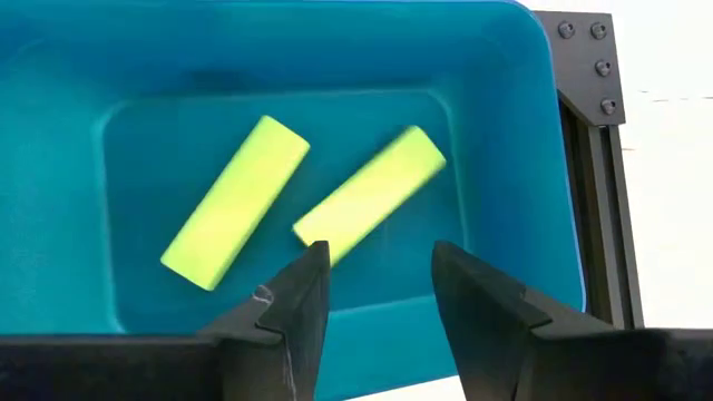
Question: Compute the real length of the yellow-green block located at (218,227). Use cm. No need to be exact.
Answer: 7 cm

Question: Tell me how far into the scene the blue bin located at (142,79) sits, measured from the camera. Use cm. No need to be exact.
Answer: 14 cm

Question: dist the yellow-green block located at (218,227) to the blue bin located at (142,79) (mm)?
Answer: 67 mm

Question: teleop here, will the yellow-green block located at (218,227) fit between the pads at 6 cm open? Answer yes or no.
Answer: yes

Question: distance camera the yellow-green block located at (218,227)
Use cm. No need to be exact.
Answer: 15 cm

